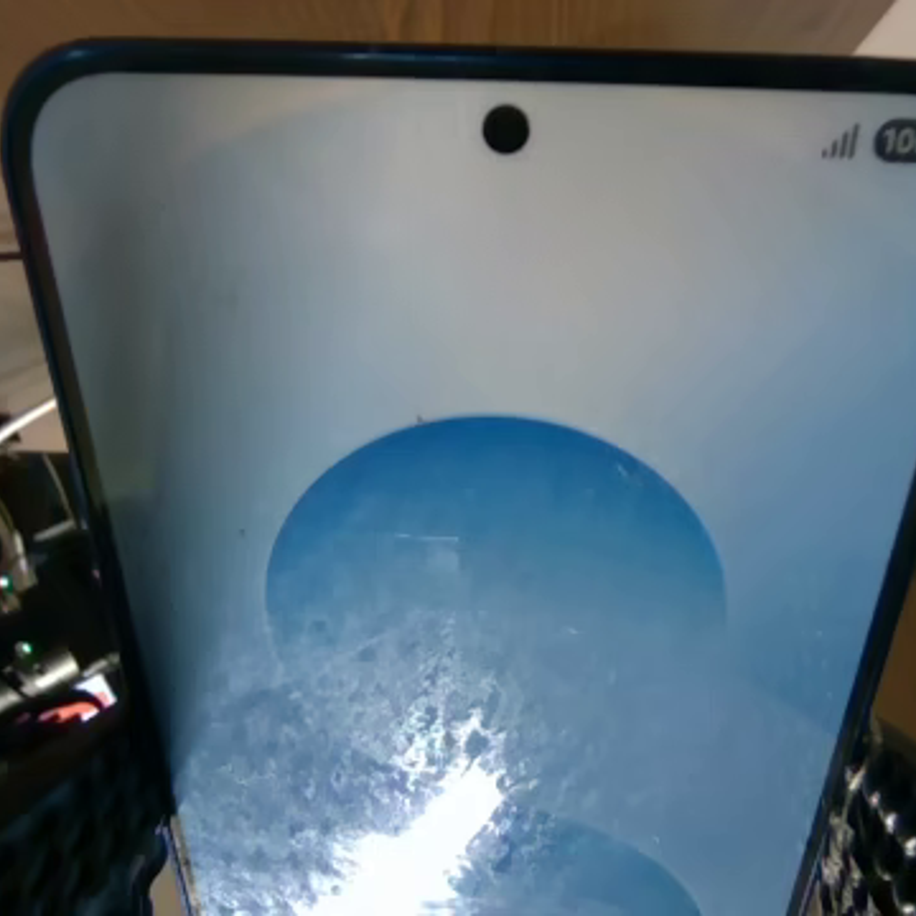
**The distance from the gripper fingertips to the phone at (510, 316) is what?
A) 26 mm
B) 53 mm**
B) 53 mm

